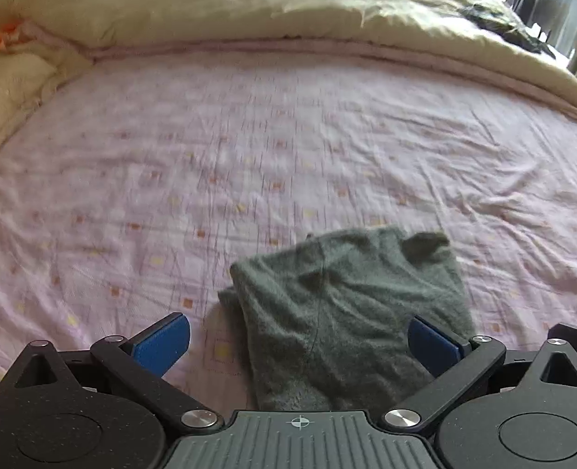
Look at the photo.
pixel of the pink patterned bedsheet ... x=211, y=161
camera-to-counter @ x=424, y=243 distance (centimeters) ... Not in this picture
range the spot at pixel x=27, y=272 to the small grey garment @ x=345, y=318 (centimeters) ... 35.5
